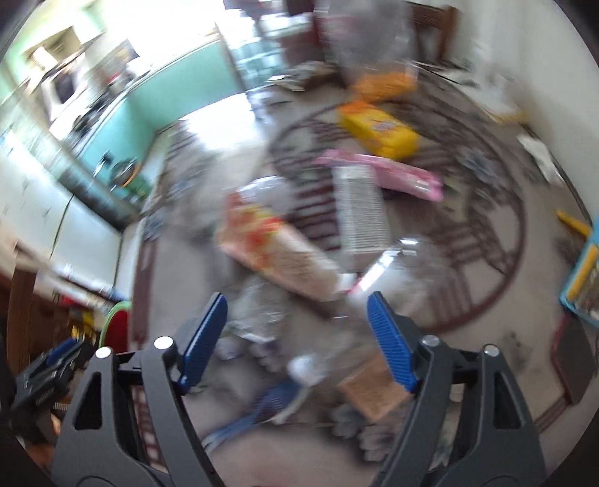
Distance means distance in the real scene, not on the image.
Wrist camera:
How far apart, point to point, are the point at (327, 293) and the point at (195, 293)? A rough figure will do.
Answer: approx. 184 mm
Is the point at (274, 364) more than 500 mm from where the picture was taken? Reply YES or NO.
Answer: NO
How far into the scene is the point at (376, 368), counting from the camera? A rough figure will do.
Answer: approx. 179 mm
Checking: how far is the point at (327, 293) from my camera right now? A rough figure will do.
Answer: approx. 209 mm
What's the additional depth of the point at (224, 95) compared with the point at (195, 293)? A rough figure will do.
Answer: approx. 1859 mm
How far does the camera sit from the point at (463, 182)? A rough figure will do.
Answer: approx. 270 mm
